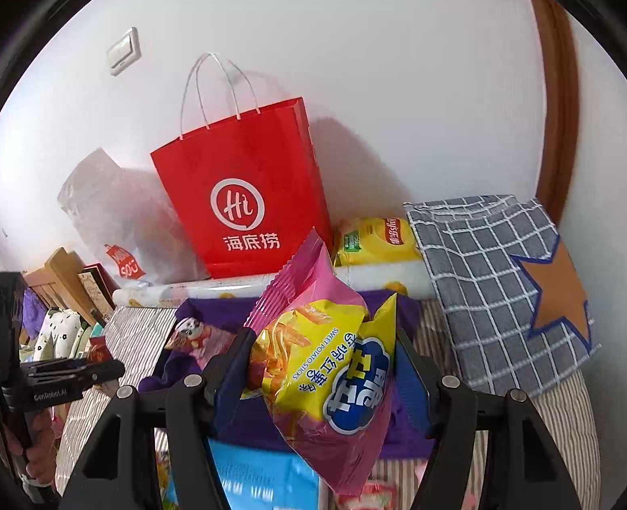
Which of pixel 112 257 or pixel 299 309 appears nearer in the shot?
pixel 299 309

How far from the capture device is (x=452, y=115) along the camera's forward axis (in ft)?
1.03

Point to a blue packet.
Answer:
(261,478)

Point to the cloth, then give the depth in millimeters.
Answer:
(204, 313), 370 millimeters

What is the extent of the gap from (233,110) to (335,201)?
0.24 metres

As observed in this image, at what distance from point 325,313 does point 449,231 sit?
31.2 cm

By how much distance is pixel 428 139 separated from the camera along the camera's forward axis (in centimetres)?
34.9

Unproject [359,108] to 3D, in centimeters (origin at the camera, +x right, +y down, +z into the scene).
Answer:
(6.9, -23.0, 33.5)

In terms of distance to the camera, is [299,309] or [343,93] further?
[343,93]

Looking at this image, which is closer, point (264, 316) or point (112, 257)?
point (264, 316)

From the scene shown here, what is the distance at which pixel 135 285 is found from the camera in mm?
416

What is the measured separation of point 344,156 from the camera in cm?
38.8

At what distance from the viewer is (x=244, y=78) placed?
31.1 cm

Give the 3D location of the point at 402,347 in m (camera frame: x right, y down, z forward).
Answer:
(0.037, 0.038, 0.092)

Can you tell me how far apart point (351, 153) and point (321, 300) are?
34.3 centimetres

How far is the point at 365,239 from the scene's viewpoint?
0.39 meters

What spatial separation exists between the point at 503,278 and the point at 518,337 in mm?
88

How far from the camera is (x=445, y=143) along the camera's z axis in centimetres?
34.6

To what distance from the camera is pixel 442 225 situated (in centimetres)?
33.4

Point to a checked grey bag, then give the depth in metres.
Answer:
[490, 285], 0.266 metres
